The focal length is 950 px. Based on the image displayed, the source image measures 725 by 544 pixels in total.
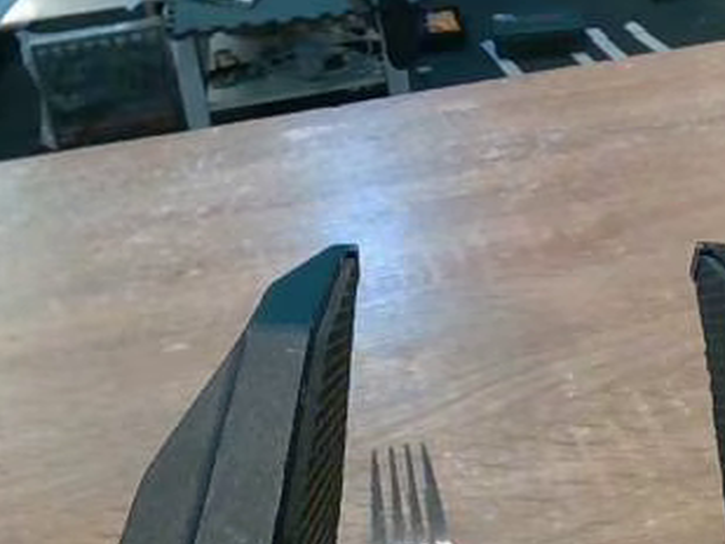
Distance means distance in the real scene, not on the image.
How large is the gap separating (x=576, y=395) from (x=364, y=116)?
0.34m

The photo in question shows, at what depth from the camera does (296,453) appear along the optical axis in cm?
7.5

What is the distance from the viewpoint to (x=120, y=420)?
0.38 meters

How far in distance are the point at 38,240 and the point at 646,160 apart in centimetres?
33.5

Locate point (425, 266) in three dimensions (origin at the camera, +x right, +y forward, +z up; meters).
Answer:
(0.030, 0.446, 0.003)

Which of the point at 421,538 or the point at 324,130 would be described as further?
the point at 324,130

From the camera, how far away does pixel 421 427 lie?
0.34 m

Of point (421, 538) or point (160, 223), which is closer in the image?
point (421, 538)

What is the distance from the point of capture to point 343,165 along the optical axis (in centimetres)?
56.0

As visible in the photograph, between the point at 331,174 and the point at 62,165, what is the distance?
7.55 inches

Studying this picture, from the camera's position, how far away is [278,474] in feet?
0.24

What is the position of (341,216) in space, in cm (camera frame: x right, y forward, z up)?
(-1.1, 50.3, 3.0)

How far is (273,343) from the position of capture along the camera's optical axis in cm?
8.4

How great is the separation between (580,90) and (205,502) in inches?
23.04

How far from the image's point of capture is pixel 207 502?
0.239 ft

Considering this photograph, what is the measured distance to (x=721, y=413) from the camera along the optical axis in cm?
10.0

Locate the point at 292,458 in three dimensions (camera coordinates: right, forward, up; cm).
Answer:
(-0.5, 7.4, -1.4)

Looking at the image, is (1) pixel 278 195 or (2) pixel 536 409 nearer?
(2) pixel 536 409

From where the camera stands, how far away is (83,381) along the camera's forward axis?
0.41 m

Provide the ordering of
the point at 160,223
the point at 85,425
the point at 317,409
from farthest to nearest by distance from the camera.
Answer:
the point at 160,223, the point at 85,425, the point at 317,409

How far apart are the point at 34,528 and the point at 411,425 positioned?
13.0 cm

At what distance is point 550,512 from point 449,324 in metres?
0.12

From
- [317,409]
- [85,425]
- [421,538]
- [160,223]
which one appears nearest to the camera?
[317,409]
